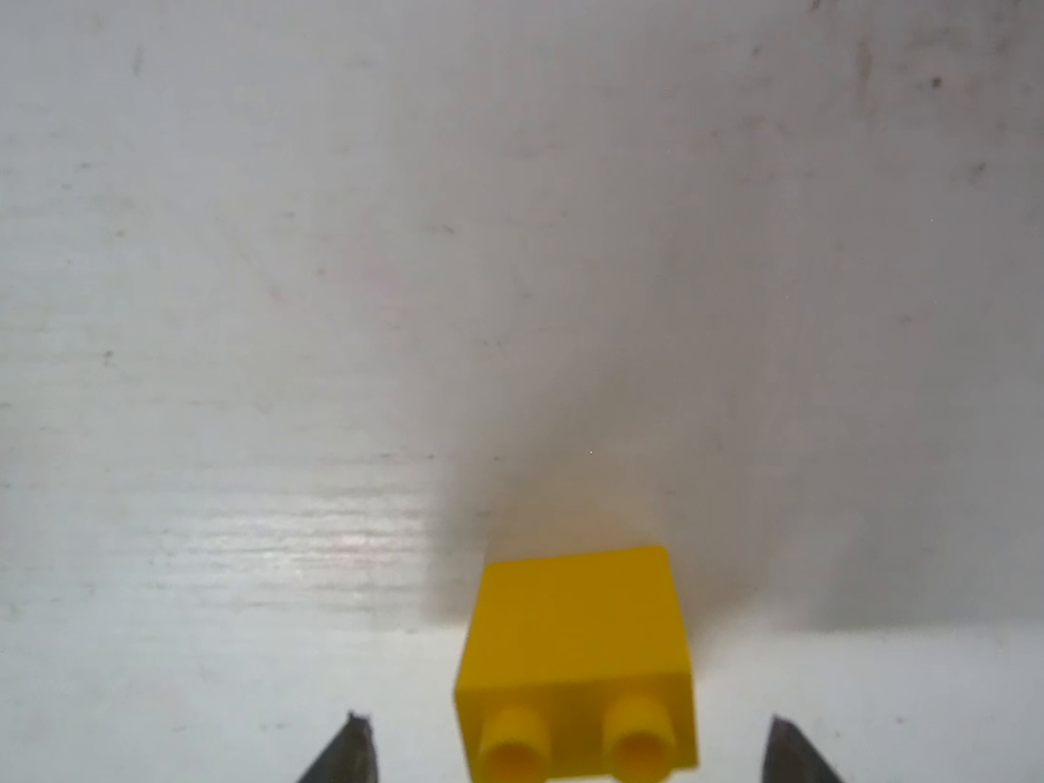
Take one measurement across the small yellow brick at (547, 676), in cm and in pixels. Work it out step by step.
Actual size ≈ 3.2 cm
Edges: (454, 686), (690, 662)
Size in pixels = √((690 − 454)² + (686 − 662)²) = 237 px
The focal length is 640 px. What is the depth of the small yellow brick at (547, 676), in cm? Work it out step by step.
Depth = focal length × actual size / size in pixels = 640 × 3.2 / 237 = 8.6 cm
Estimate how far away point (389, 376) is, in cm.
10.2
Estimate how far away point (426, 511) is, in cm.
11.0
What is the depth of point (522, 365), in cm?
10.2
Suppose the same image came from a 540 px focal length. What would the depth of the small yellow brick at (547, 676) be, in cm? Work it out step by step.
Depth = focal length × actual size / size in pixels = 540 × 3.2 / 237 = 7.3 cm
